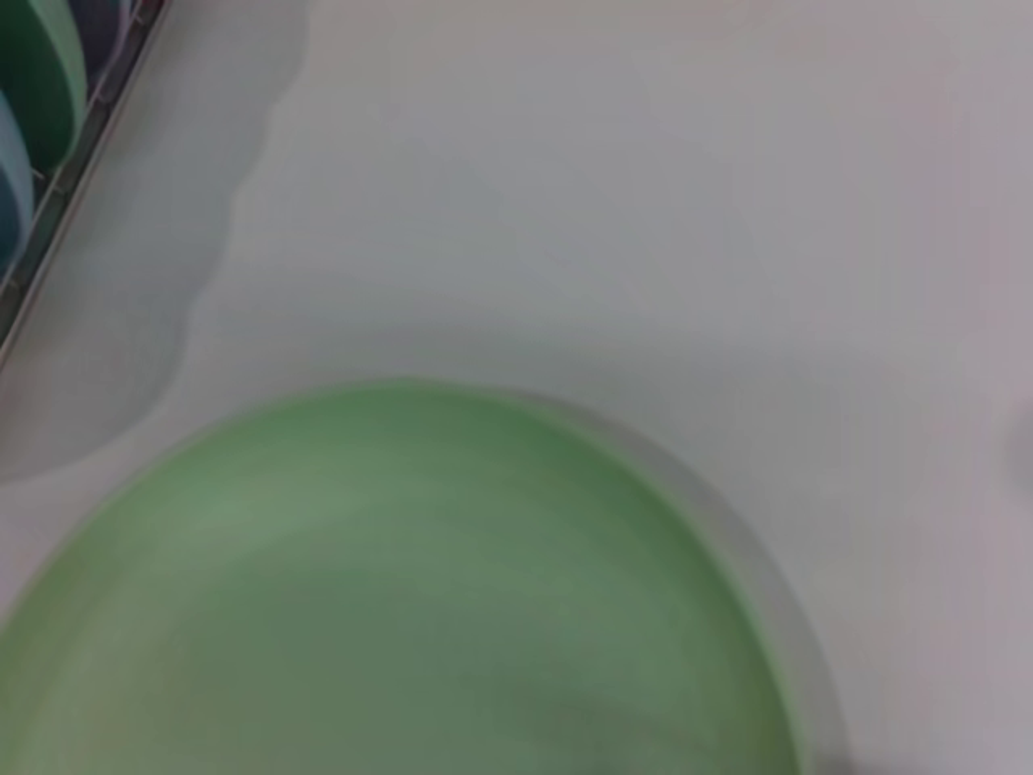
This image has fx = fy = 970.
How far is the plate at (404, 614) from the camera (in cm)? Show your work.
Physical size ≈ 19.2 cm
Opposite edges: (37, 578), (780, 578)
Size in pixels = 780 − 37 = 743 px
Depth = focal length × physical size ÷ size in pixels = 970 × 19.2 ÷ 743 = 25.1 cm
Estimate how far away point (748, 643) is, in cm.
23.5
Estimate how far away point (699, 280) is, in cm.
27.7
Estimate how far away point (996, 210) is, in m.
0.268
